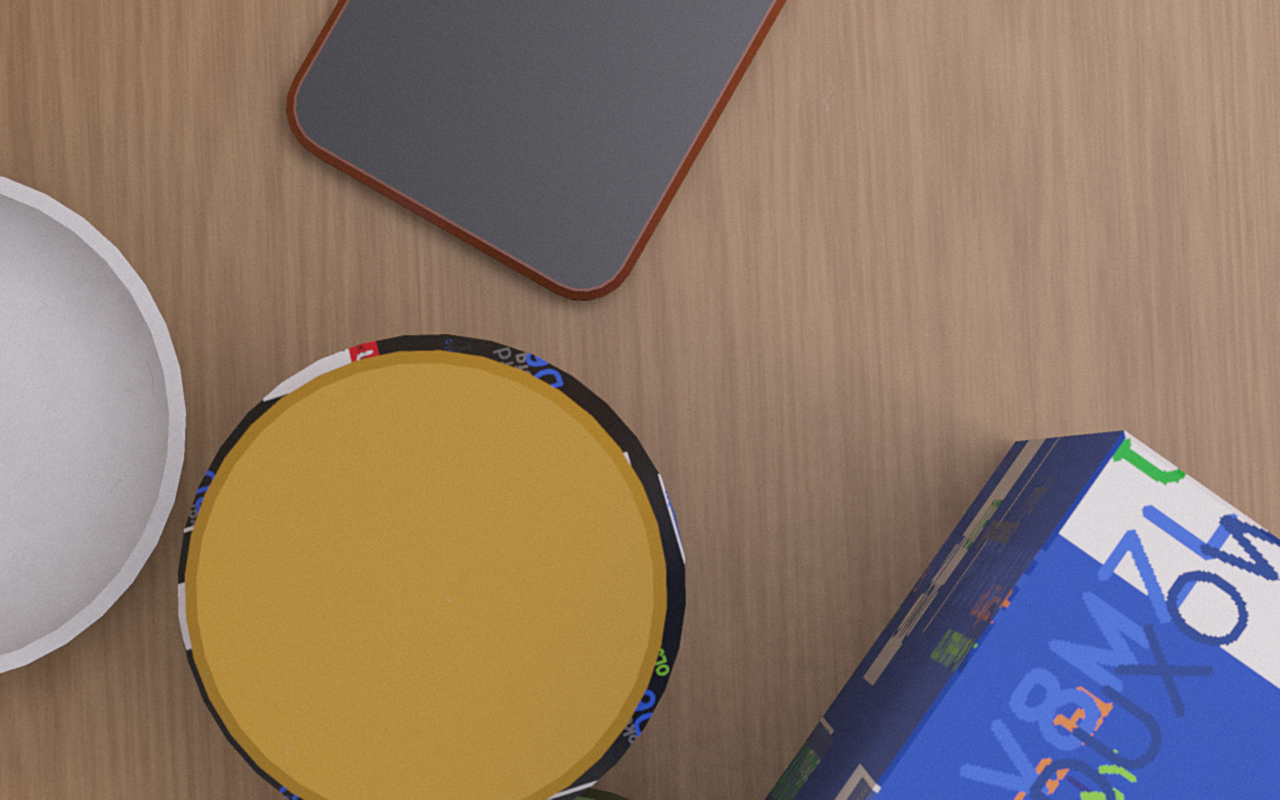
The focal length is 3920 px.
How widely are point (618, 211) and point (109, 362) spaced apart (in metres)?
0.099

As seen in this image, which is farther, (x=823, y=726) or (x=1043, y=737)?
(x=823, y=726)

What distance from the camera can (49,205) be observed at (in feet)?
2.319

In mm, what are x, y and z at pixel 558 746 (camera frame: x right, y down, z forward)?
(-12, 53, 599)

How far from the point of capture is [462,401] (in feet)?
1.968

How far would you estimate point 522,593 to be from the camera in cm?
59.9

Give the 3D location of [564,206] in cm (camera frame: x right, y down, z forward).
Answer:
(-1.4, -3.6, 72.8)

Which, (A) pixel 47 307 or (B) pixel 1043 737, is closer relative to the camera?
(B) pixel 1043 737

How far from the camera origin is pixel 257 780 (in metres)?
0.734

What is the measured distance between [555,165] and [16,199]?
0.326ft

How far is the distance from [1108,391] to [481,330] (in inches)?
4.66

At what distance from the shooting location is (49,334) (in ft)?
2.400

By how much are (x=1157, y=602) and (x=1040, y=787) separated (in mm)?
32

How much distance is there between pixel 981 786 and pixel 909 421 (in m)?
0.174

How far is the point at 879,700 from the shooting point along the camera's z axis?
2.133 ft

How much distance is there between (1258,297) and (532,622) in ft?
0.651

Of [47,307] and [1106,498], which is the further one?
[47,307]

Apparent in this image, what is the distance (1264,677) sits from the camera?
57.0 cm

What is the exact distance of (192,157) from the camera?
73.7cm

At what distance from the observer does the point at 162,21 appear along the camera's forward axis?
737 mm

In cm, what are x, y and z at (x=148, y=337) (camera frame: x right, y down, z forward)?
(-8.9, -1.1, 71.3)
